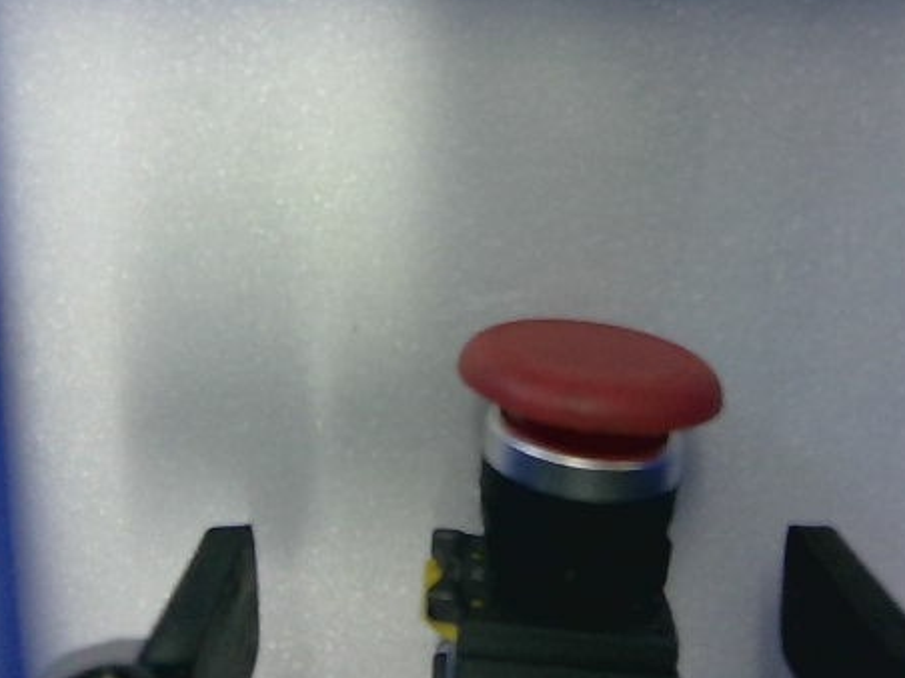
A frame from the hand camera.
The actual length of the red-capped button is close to 3.6cm.
